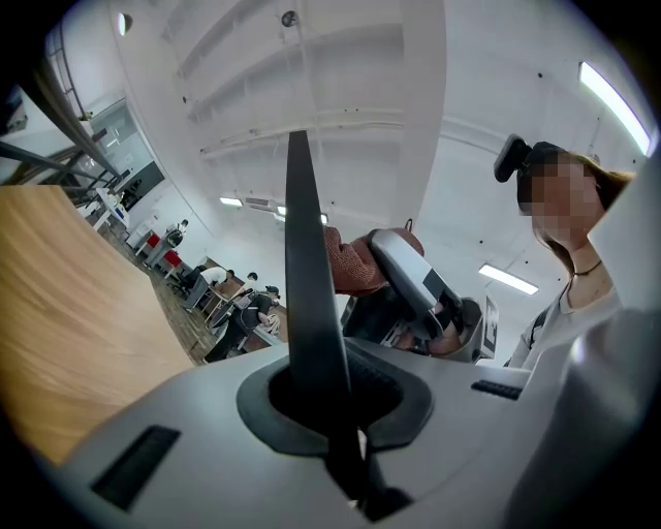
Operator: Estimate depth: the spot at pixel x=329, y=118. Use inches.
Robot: around 74.4 in
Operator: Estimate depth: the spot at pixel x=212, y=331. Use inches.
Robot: around 114.0 in
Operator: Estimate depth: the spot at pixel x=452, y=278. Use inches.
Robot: around 118.2 in
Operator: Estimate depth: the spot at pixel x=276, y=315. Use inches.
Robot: around 136.1 in
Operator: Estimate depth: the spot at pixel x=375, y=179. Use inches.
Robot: around 94.5 in
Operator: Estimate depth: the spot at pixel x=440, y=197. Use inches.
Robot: around 80.8 in
